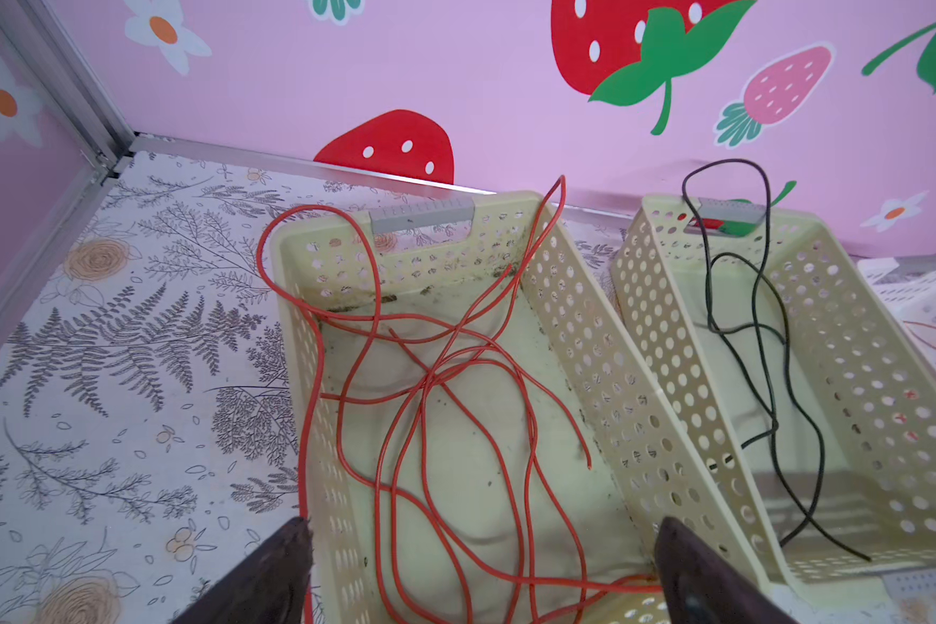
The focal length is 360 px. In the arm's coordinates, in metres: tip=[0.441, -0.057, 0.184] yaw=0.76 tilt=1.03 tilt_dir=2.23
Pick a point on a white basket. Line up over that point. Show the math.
White basket: at (648, 481)
Spot straight below the gripper: (437, 559)
Gap right in the image ~ 0.144 m
Gap up in the image ~ 0.043 m
Image right, in the arm's axes = (cos(yaw), sin(yaw)) = (cos(0.76), sin(0.76)) = (0.725, 0.689)
Image up, in the arm's axes = (-sin(yaw), cos(yaw)) = (-0.689, 0.725)
Move = gap right * image right + gap up * image up = 0.144 * (0.725, 0.689) + 0.043 * (-0.689, 0.725) = (0.075, 0.130) m
Target = tip + move = (0.441, -0.057) + (0.075, 0.130) = (0.516, 0.073) m
Distance to move = sqrt(0.075**2 + 0.130**2) = 0.150 m
Already lined up (within 0.02 m)? 0.150 >= 0.02, so no
